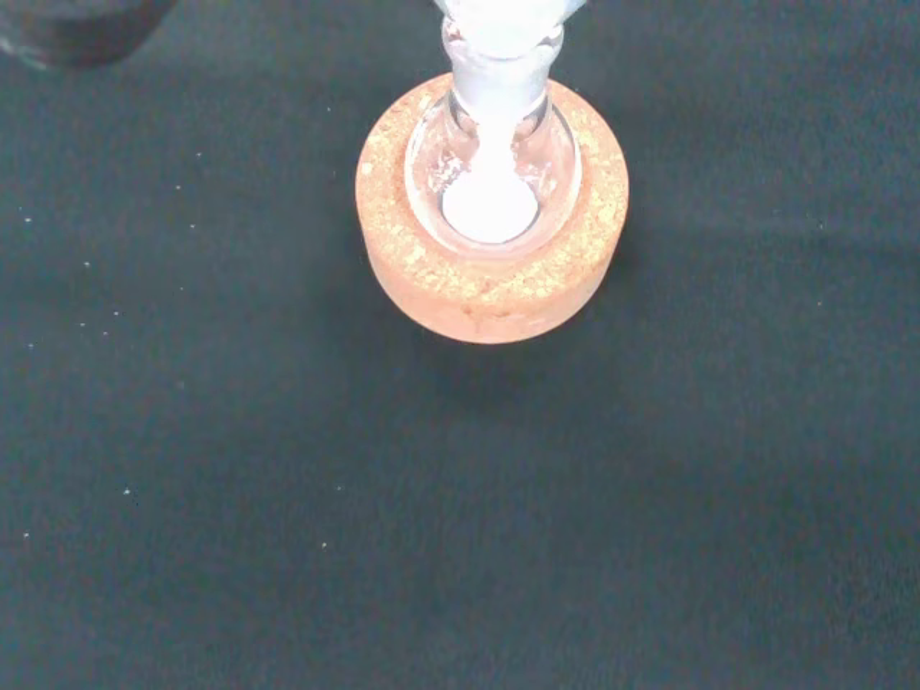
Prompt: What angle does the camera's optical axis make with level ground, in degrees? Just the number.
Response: 70

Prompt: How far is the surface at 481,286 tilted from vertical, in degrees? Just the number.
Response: 84

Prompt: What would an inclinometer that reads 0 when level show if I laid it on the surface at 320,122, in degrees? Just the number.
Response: 0

